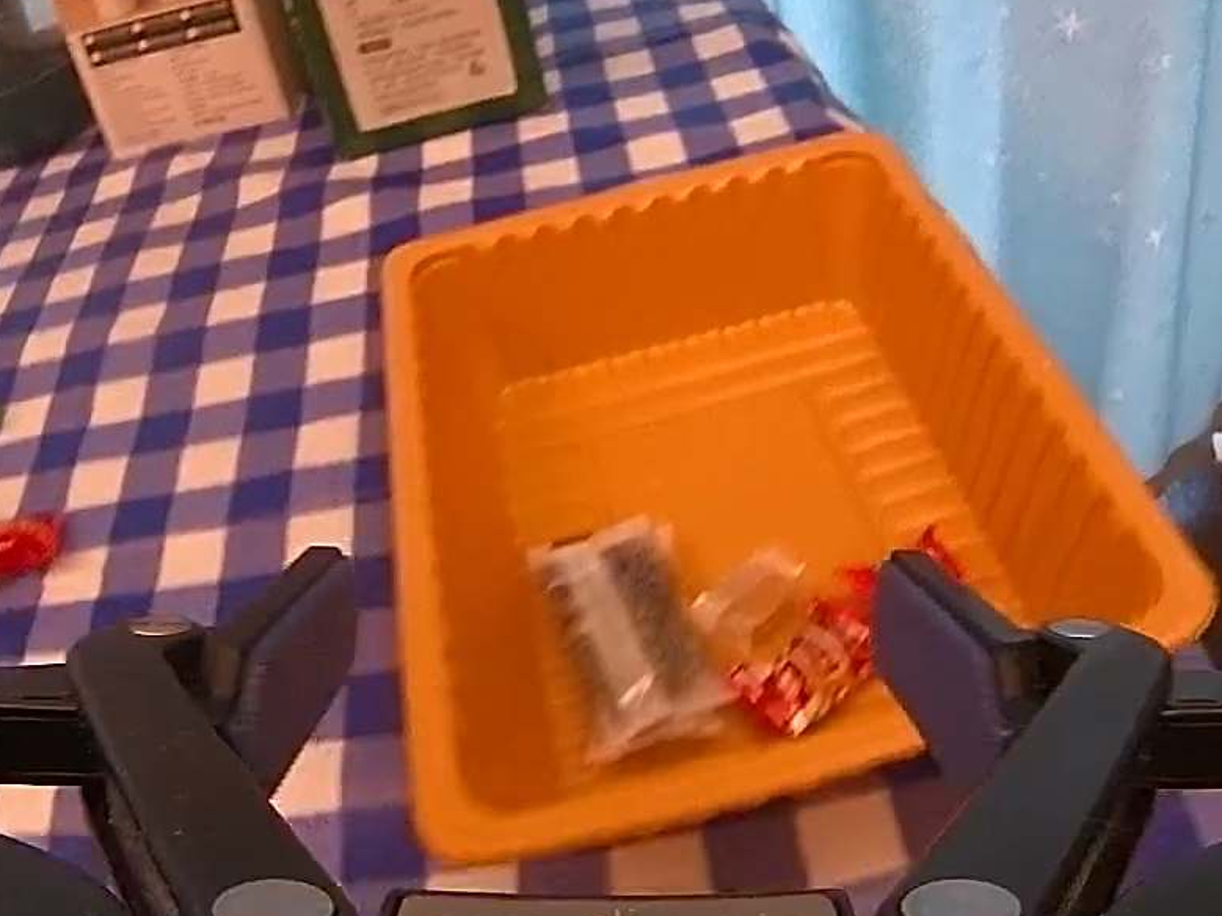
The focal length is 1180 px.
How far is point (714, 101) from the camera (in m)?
0.651
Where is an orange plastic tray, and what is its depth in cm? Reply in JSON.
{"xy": [761, 347], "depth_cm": 48.7}
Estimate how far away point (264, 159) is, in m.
0.699
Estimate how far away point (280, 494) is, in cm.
46.9
